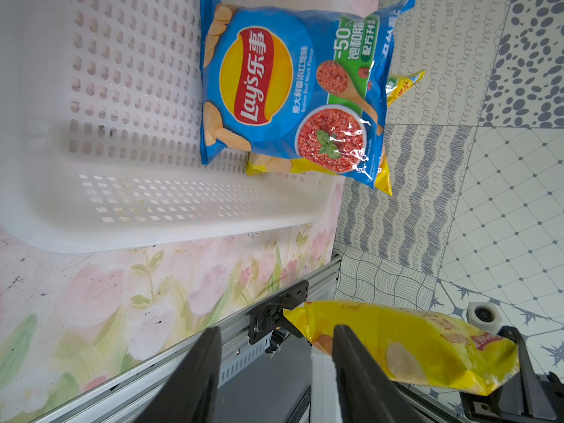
### How far apart sideways are the gripper tips and the white basket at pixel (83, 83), and in what direction? In inches, please.
left by 6.5 inches

### How far must I translate sideways so my jaws align with the yellow chip bag at pixel (426, 348)? In inches, please.
right by 5.3 inches

